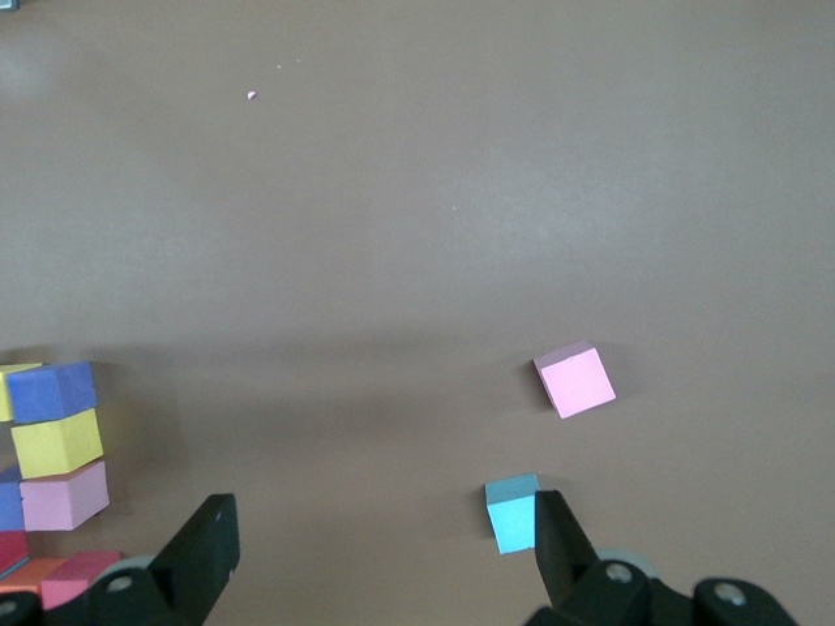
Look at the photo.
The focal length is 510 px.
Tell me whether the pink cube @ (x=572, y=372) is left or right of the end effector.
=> right
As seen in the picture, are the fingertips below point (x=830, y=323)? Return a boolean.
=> true
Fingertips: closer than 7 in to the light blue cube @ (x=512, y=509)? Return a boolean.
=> false
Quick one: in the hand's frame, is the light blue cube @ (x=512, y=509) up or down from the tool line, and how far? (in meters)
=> 0.200 down
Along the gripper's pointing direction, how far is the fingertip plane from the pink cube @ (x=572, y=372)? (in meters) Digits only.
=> 0.366
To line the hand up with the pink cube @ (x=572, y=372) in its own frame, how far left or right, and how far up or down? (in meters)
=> 0.174 right, 0.044 down
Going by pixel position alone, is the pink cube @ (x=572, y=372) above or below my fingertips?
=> above
